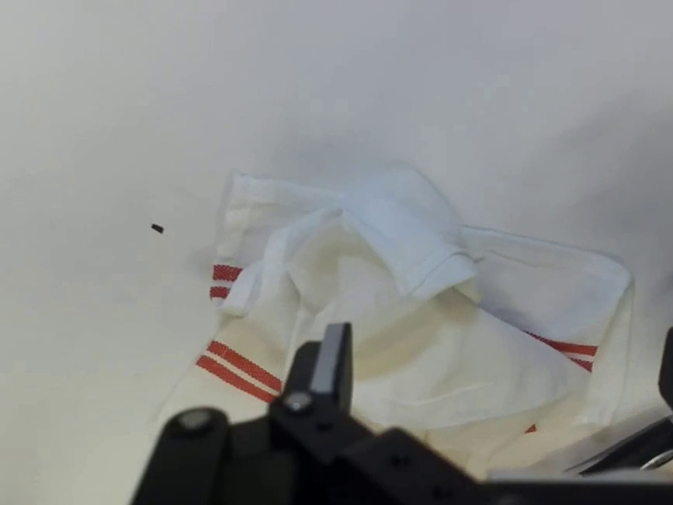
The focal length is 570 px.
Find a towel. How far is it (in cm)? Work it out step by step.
Location: (481, 308)
Edge pixels: (212, 277), (625, 356)
Apparent span = √((625 - 212)² + (356 - 277)²) = 420 px
Actual span ≈ 30.3 cm
Depth = focal length · actual span / apparent span = 570 · 30.3 / 420 = 41.1 cm
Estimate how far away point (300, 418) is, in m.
0.11
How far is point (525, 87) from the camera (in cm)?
33.6
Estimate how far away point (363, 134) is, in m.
0.34
